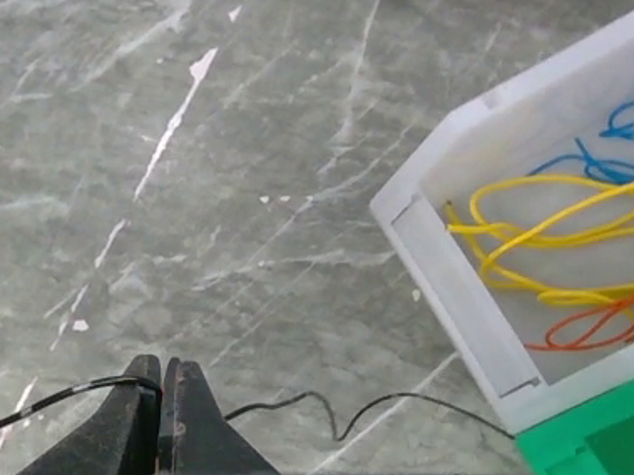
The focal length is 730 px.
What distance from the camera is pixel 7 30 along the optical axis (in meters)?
0.450

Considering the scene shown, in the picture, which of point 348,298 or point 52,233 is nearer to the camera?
point 348,298

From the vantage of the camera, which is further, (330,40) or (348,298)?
(330,40)

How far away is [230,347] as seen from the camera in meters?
0.370

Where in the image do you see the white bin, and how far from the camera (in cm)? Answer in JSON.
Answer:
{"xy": [455, 280], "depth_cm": 32.4}

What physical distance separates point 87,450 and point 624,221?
1.057 feet

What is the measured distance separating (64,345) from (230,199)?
121 millimetres

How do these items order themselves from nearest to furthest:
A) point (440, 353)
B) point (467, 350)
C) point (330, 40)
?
point (467, 350) → point (440, 353) → point (330, 40)

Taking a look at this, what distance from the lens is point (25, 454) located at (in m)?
0.365

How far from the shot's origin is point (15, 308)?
39.1 cm

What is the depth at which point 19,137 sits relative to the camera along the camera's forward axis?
425 mm

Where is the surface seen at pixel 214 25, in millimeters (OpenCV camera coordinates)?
(-61, -124, 430)

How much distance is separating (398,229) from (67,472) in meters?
0.271

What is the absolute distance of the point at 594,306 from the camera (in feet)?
1.143

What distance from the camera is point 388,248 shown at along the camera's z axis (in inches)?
14.81

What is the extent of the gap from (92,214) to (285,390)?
14.9 centimetres

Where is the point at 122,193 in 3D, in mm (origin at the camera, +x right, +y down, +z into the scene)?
(-111, -25, 404)

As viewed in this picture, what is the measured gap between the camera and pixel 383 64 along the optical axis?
16.04 inches
